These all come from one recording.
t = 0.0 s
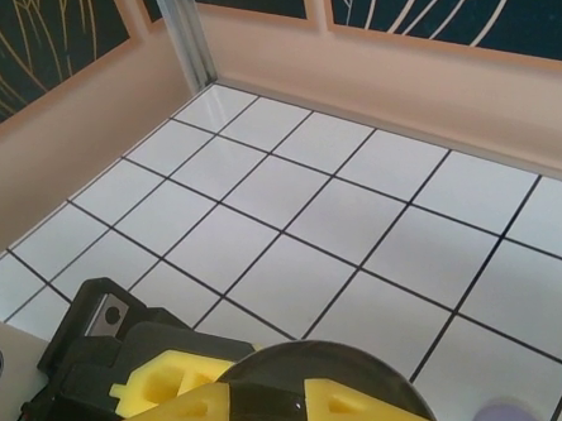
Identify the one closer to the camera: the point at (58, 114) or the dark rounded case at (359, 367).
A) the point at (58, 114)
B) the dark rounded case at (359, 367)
B) the dark rounded case at (359, 367)
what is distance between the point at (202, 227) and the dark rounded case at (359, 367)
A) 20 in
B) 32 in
A) 20 in
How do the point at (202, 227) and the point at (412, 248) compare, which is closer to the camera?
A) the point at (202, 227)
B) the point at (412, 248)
B) the point at (412, 248)
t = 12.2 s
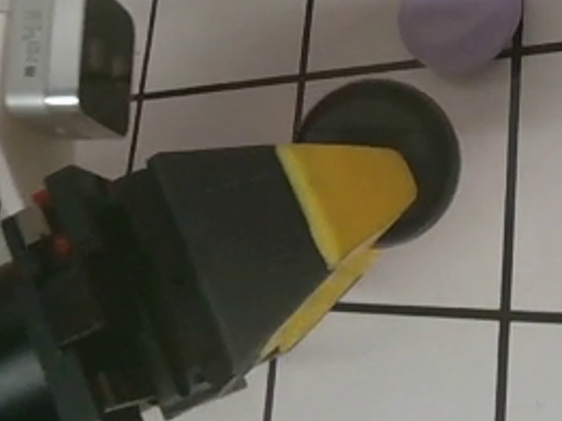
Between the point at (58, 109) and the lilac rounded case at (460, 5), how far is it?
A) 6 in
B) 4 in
A) 6 in
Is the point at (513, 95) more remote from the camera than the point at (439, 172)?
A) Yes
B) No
A) Yes
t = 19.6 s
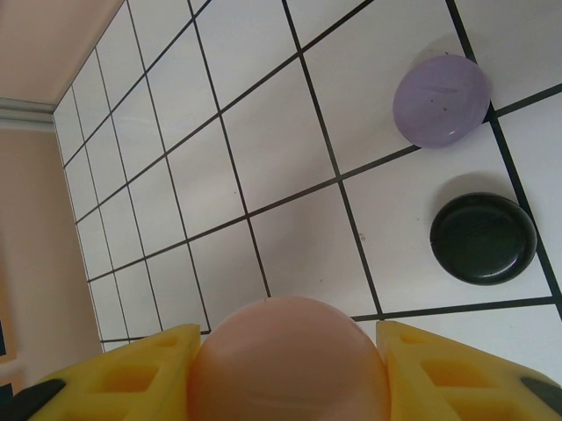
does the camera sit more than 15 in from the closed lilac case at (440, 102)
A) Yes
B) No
B) No
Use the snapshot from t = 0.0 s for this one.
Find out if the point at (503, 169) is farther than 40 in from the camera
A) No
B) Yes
A) No
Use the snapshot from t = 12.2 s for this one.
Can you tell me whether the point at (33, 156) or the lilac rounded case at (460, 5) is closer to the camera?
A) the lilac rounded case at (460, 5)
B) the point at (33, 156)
B) the point at (33, 156)
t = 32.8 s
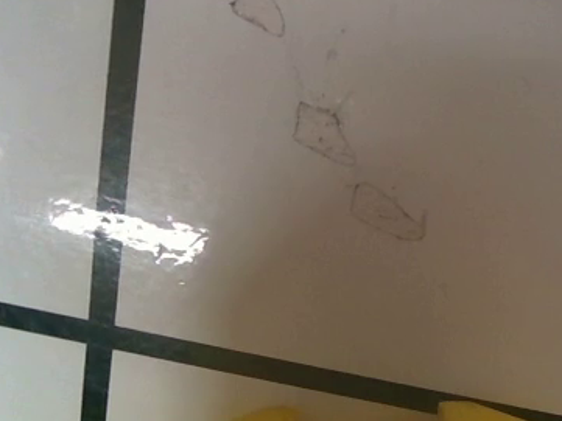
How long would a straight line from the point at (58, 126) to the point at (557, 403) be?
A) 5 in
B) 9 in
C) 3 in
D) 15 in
C) 3 in
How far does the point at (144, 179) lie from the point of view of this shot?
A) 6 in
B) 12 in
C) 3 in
C) 3 in
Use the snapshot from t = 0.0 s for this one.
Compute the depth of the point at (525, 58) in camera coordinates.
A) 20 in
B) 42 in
A) 20 in
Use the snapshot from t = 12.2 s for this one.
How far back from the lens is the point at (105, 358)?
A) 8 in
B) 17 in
A) 8 in
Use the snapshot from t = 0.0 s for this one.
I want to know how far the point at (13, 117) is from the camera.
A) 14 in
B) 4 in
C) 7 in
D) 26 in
D) 26 in
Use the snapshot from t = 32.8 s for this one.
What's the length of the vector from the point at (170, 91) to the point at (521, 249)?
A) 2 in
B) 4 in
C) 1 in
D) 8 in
A) 2 in
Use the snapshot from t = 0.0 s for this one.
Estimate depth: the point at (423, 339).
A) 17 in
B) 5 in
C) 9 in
A) 17 in
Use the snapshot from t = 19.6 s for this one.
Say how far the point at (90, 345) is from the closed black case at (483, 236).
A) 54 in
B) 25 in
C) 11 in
B) 25 in
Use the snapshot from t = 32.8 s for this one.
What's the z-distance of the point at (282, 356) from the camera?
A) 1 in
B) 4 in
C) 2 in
B) 4 in
